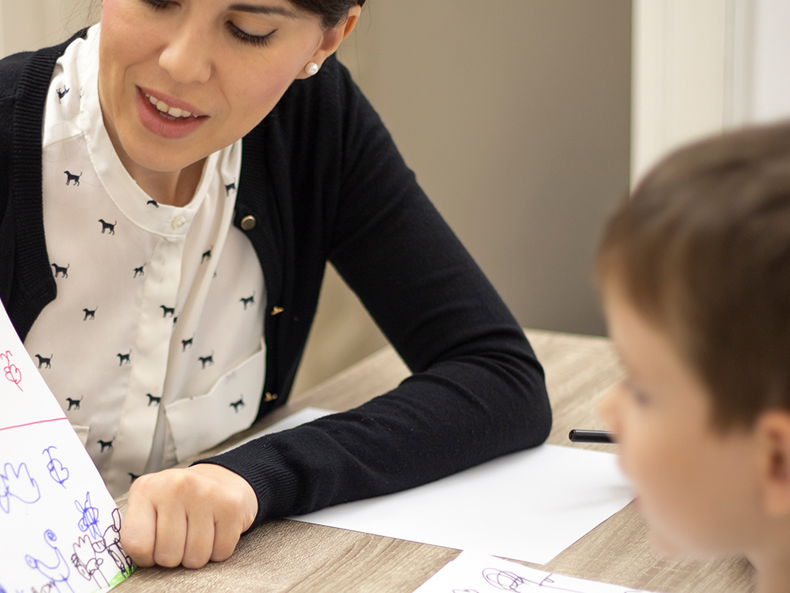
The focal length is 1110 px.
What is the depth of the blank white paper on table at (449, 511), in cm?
90.1
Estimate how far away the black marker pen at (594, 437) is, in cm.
103.2
